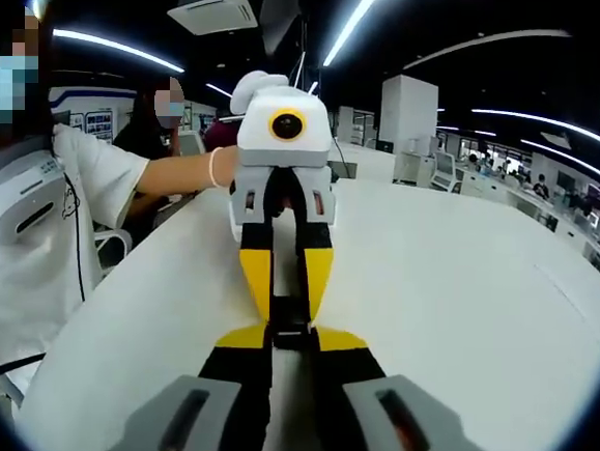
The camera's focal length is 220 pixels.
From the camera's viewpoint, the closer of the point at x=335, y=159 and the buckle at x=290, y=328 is the buckle at x=290, y=328.
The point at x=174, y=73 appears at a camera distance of 135.4 inches.
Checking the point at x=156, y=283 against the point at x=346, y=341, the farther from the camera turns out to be the point at x=156, y=283.
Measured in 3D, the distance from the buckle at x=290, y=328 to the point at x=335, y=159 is 79.4 inches.
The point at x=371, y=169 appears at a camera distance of 76.1 inches.
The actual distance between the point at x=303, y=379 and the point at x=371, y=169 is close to 80.8 inches.
